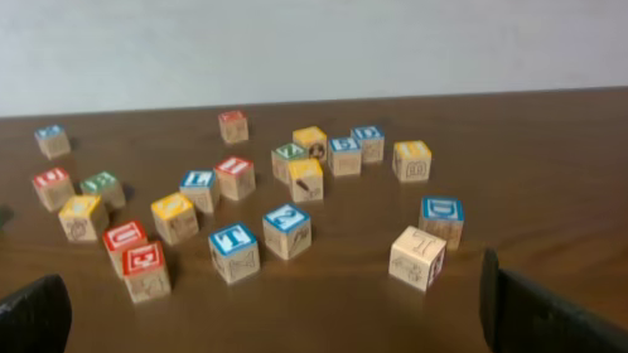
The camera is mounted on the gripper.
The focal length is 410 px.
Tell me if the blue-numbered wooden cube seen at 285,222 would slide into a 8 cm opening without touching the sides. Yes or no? Yes.
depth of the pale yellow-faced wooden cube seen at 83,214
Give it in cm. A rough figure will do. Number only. 36
